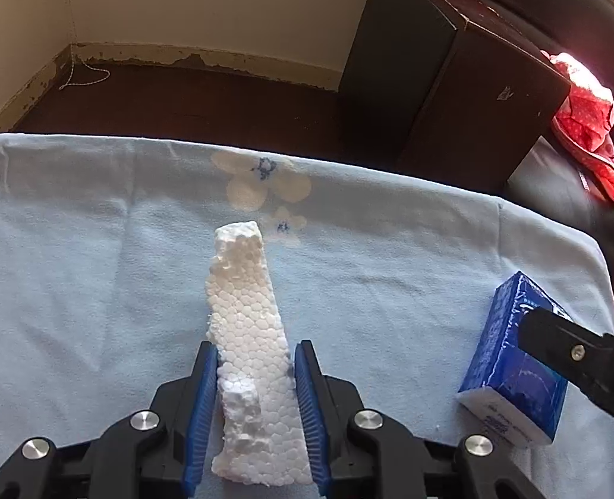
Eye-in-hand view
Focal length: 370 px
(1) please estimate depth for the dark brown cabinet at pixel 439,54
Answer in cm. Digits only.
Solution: 38.9
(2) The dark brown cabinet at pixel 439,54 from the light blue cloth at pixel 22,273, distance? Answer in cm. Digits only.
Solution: 46.7
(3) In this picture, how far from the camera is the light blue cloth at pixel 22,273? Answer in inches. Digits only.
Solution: 5.0
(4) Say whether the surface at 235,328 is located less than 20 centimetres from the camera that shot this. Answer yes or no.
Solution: Yes
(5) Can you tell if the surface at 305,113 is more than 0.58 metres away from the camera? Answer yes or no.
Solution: Yes
